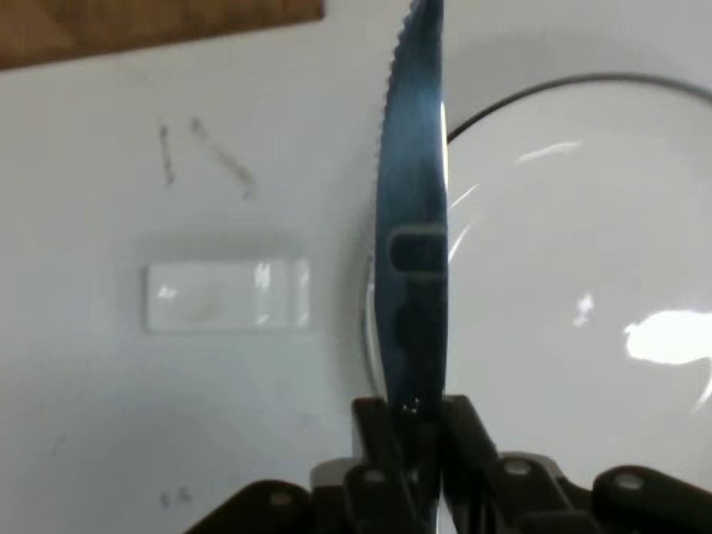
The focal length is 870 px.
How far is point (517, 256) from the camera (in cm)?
37.3
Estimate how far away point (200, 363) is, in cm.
39.7
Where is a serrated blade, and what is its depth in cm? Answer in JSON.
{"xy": [414, 214], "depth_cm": 18.0}
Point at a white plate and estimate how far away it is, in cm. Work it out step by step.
Position in the image: (590, 273)
Opposite edges: (590, 83), (590, 481)
Span in pixels = 481 - 83 = 398 px
Physical span ~ 16.6 cm
Distance = focal length * physical span / span in pixels = 870 * 16.6 / 398 = 36.3 cm
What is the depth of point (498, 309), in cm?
37.4
